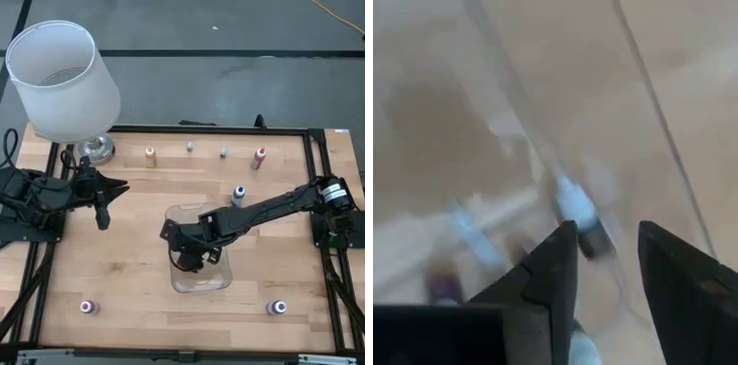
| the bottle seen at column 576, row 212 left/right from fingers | 9 mm left. |
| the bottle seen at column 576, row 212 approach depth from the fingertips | 55 mm. |
